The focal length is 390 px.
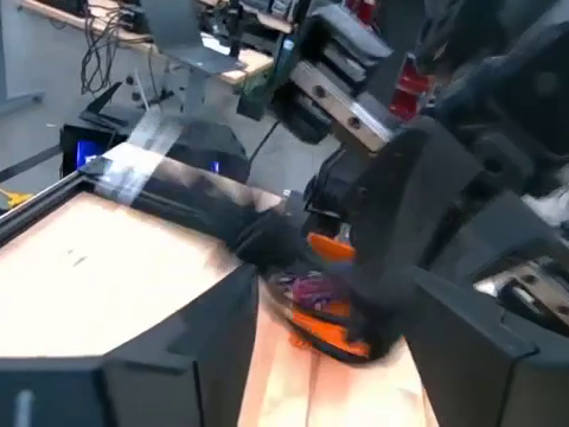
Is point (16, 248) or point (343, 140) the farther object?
point (16, 248)

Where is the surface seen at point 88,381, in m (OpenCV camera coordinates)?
(-0.018, 0.015, 0.035)

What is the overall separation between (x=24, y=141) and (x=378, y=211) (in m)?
2.781

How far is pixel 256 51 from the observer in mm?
2374

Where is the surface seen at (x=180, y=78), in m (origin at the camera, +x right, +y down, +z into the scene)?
(-0.911, -1.185, 3.410)

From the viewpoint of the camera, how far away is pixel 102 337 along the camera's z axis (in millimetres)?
397

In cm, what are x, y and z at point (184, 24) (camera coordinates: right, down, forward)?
(-49.9, -94.4, 193.0)

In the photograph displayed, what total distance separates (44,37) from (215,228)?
4388mm

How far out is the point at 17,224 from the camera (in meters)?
0.475

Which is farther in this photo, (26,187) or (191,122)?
(26,187)

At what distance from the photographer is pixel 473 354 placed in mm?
67

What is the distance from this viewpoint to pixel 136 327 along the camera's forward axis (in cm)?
41.8

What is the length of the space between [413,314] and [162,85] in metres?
3.591

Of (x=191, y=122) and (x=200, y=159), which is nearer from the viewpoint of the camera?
(x=200, y=159)

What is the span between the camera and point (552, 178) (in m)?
0.156

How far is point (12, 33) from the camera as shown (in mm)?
3731

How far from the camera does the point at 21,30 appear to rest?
387.9 cm

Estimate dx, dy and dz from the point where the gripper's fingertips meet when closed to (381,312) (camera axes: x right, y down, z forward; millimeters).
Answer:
(18, 12, 13)

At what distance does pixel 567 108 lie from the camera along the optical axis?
0.453ft

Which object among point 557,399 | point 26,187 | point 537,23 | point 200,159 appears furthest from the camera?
point 26,187

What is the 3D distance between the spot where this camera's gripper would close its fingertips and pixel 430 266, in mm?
44

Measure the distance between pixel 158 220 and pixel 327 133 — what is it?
0.452 m

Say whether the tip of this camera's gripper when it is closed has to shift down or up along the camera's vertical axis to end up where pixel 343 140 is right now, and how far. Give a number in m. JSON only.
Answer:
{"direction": "up", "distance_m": 0.054}

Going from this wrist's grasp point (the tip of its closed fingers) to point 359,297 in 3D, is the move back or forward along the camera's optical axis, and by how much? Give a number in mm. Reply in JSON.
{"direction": "forward", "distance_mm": 23}

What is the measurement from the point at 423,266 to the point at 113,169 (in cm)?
59.9

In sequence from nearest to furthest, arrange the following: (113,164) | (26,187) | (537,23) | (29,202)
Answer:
(537,23) < (29,202) < (113,164) < (26,187)
